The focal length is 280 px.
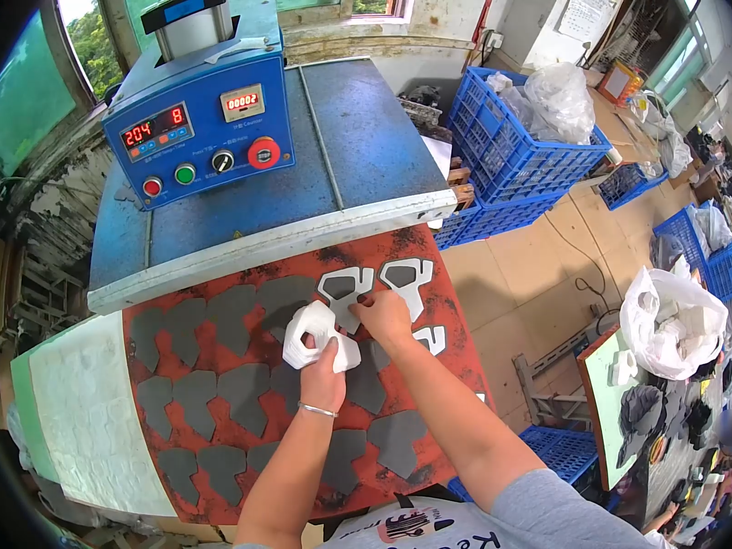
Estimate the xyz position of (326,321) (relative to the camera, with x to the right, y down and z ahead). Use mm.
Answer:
(-63, 76, 449)

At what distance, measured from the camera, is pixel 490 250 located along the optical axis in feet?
4.90

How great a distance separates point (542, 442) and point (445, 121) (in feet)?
5.25

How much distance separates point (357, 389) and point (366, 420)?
57mm

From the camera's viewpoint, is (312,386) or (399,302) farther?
(399,302)

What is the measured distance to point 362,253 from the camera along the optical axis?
0.54m

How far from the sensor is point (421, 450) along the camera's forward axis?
1.377ft

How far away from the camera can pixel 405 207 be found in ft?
1.40

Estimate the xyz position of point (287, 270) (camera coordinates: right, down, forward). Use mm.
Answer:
(-148, -7, 515)

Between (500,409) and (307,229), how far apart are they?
136.6cm

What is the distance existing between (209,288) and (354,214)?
319mm

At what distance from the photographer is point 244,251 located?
38.6cm

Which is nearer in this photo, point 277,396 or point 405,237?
point 277,396

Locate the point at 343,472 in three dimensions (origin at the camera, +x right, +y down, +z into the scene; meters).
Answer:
(-0.046, 0.343, 0.397)

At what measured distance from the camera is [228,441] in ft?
1.28

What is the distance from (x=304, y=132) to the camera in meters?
0.47

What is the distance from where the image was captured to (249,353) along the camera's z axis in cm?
45.4

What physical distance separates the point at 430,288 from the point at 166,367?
0.54 meters

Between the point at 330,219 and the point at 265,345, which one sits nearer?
the point at 330,219

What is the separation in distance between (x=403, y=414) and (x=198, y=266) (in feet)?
1.34

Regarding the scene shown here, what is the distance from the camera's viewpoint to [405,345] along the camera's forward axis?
369mm
